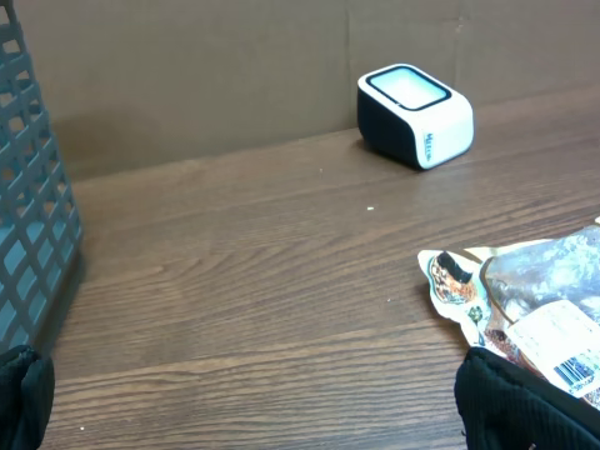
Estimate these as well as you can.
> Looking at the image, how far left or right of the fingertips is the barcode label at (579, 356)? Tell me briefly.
18.3 centimeters to the right, approximately.
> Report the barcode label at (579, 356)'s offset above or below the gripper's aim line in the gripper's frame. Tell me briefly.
Move the gripper 8.6 centimeters down.
